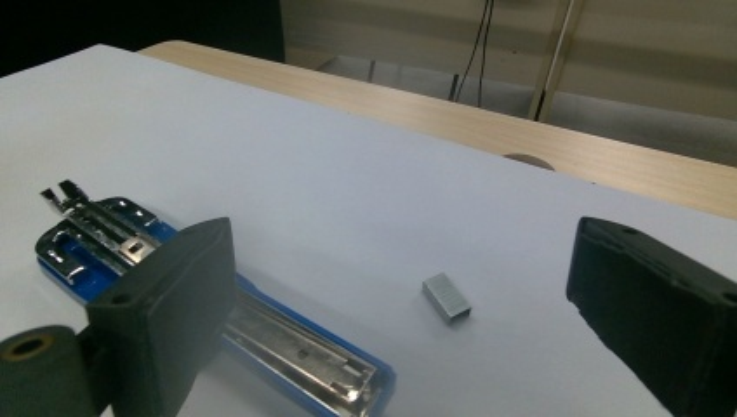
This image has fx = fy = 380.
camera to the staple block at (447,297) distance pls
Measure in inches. Roughly 7.2in
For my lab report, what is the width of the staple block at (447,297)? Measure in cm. Roughly 1.5cm
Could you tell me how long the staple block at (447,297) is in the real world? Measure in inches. Roughly 0.9in
